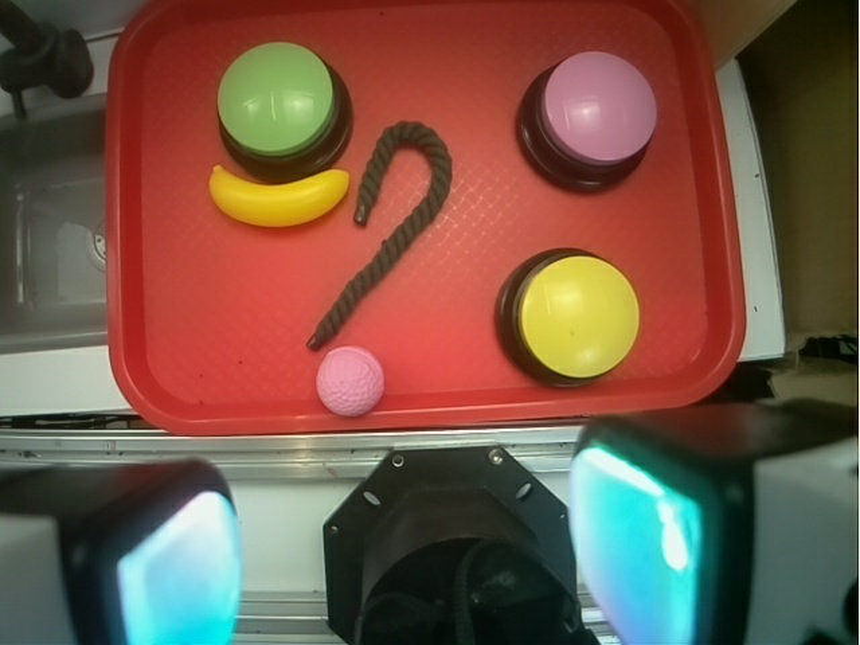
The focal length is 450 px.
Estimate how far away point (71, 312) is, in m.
0.287
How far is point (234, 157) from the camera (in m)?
0.280
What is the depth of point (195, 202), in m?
0.289
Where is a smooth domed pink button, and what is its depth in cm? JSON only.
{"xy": [598, 108], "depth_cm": 26.7}
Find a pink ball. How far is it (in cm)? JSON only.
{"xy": [351, 379], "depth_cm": 25.7}
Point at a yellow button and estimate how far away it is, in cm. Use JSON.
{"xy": [579, 316], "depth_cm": 25.9}
